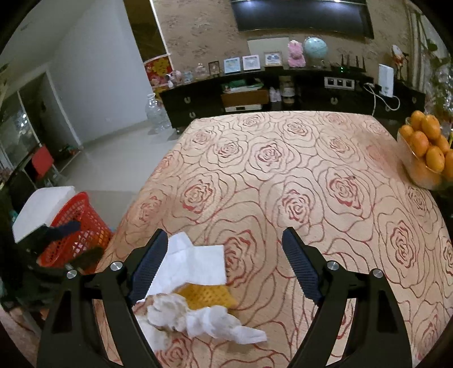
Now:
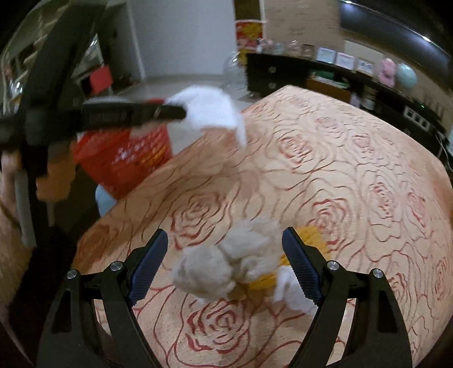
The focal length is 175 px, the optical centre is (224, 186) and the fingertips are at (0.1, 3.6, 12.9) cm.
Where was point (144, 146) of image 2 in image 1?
[91, 231]
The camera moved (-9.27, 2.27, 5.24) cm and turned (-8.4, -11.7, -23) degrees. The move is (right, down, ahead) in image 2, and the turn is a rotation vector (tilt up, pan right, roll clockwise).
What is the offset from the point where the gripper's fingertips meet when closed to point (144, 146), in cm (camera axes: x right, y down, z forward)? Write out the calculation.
Same point in image 1: (91, 231)
Lens distortion: too large to triangulate
Estimated depth ≈ 23.4 cm
Right of the camera ≈ -11.9 cm
Down from the camera ≈ -5.9 cm
From the fingertips = (right, down, depth) − fingertips = (-11.9, -5.9, 23.4) − (0.1, 3.6, 12.9) = (-12.0, -9.5, 10.5) cm
Between the fingers? no
